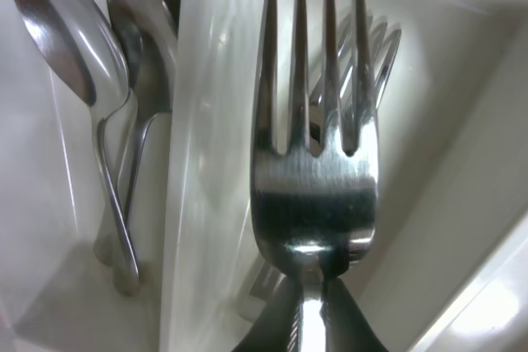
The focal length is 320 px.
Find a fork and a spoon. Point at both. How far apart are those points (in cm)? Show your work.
Fork: at (315, 191), depth ≈ 7.8 cm
Spoon: at (67, 25), depth ≈ 11.5 cm
Difference in the image plane ≈ 10.7 cm
Depth difference = 11.5 - 7.8 = 3.7 cm
Distance = √(difference in the image plane² + depth difference²) = √(10.7² + 3.7²) = 11.3 cm
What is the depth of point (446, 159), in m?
0.126
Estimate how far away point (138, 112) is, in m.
0.142
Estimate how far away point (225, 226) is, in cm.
17.1
